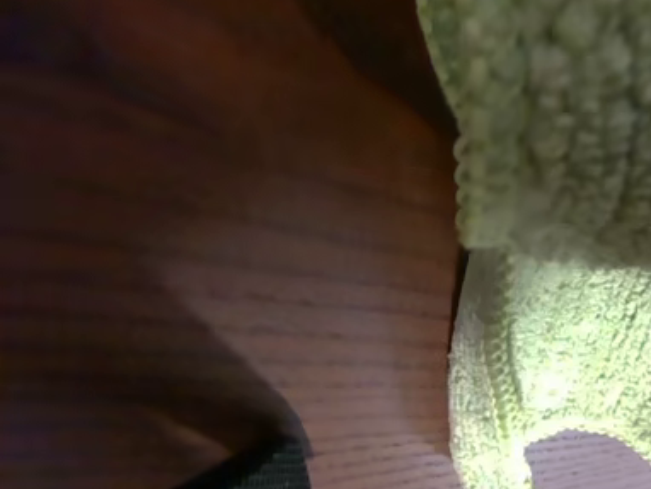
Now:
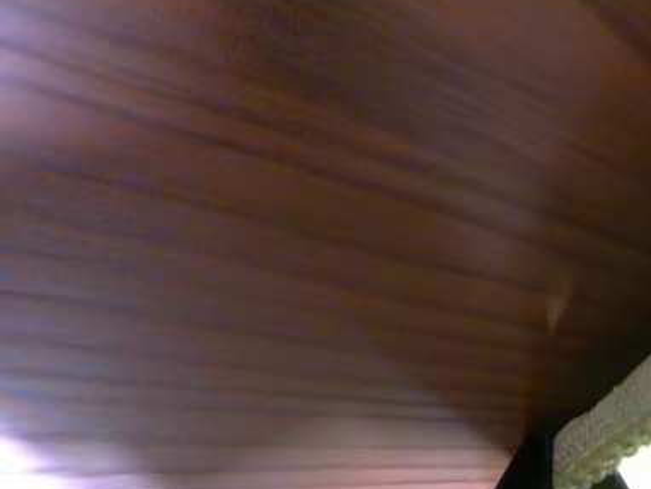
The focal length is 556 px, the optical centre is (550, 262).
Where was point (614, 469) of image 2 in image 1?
moved
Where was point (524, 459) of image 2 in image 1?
on the gripper
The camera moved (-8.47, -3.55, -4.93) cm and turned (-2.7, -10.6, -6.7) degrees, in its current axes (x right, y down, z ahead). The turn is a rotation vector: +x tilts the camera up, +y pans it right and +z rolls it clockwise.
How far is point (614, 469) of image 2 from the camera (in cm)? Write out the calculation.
Same point in image 1: it moved, so can't triangulate
Depth by eye ≈ 7.7 cm
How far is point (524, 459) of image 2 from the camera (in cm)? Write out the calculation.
Same point in image 1: it moves with the camera, so can't triangulate
Depth by eye ≈ 8.1 cm
